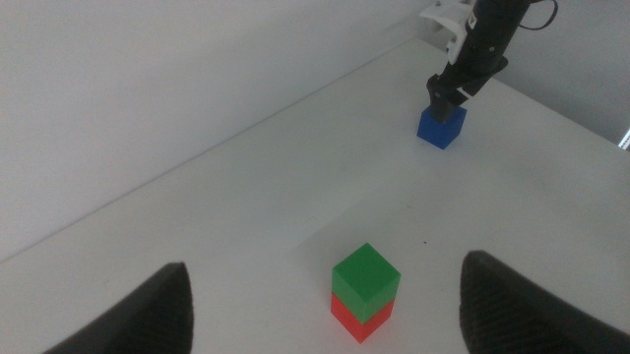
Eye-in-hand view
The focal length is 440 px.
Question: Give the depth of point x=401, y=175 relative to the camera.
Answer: Around 686 mm.

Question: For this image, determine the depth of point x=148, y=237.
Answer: The depth is 625 mm.

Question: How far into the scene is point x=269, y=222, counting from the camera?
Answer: Around 634 mm.

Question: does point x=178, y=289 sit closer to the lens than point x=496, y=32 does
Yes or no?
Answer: Yes

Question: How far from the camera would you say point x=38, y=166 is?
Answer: Looks like 546 mm.

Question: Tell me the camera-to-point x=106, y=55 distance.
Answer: Depth: 518 mm.

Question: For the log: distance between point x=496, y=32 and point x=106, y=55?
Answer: Roughly 455 mm in a straight line.

